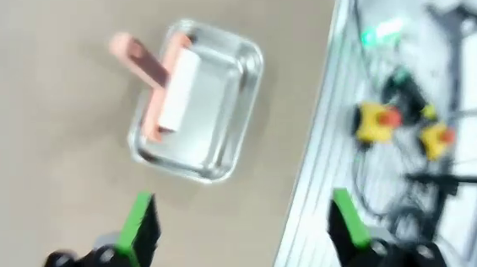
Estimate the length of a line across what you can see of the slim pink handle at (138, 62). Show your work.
True size ≈ 2.4 cm
Opposite edges: (131, 70), (149, 51)
Apparent size = √((149 − 131)² + (70 − 51)²) = 26 px
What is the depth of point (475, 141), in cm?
78.1
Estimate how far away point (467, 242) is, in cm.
74.0
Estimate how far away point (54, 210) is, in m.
0.34
